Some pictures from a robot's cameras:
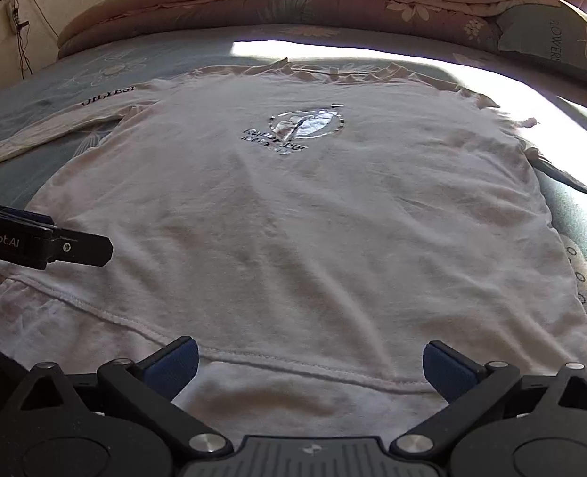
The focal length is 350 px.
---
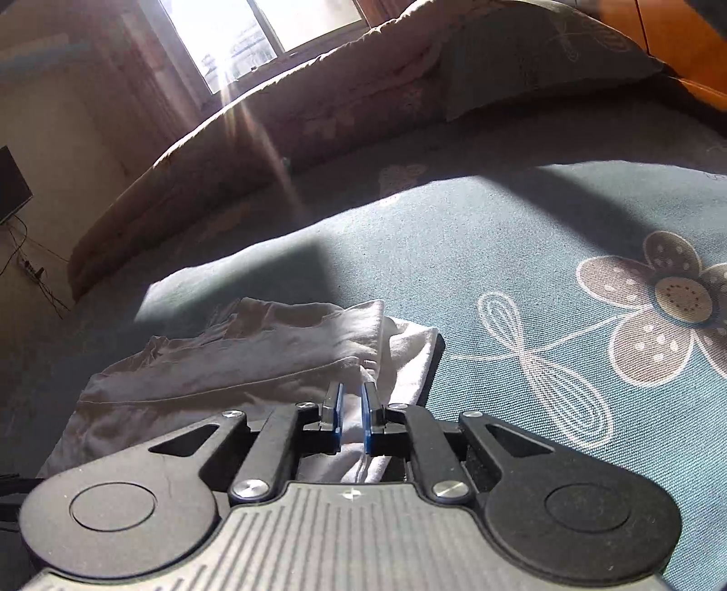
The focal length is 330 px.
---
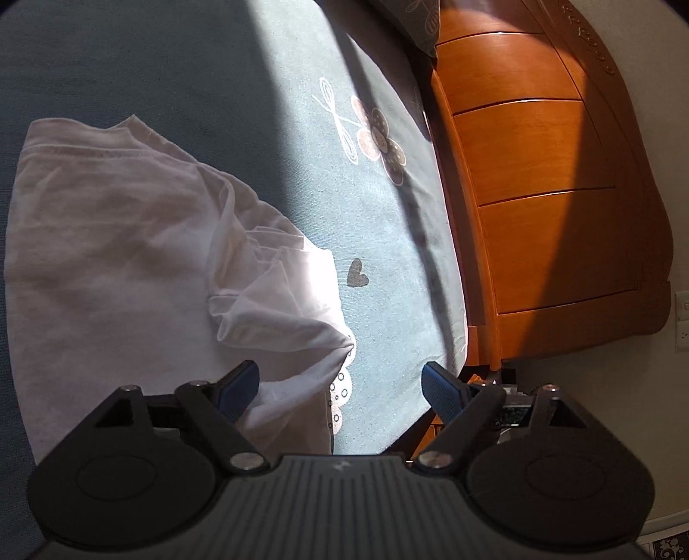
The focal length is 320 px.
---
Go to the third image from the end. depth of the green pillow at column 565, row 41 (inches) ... 22
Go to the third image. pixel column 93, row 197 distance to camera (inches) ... 5
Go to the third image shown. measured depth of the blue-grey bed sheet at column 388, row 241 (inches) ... 18
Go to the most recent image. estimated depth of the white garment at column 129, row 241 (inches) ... 6
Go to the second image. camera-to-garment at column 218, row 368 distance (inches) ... 11
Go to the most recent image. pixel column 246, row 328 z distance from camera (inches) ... 7
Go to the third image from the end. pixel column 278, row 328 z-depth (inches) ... 7
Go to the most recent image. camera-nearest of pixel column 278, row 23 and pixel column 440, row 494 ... pixel column 440, row 494
